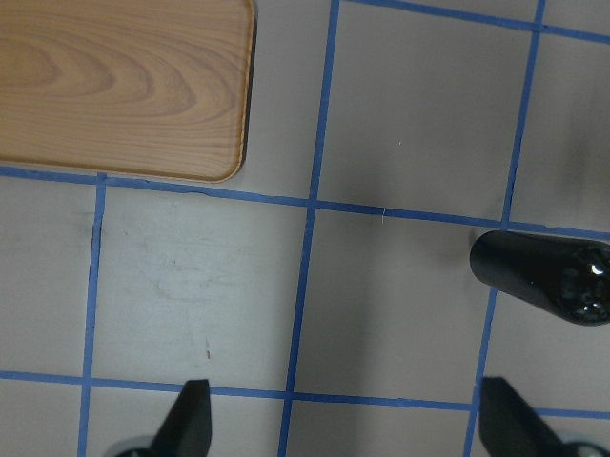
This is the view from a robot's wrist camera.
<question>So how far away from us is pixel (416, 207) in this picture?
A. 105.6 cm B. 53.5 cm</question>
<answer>B.</answer>
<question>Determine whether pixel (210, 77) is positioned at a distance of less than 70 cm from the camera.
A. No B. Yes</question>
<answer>B.</answer>
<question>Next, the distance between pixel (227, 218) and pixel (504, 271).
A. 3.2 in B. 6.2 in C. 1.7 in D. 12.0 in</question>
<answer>D.</answer>
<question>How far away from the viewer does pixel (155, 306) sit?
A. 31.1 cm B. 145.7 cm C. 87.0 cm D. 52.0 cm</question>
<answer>D.</answer>
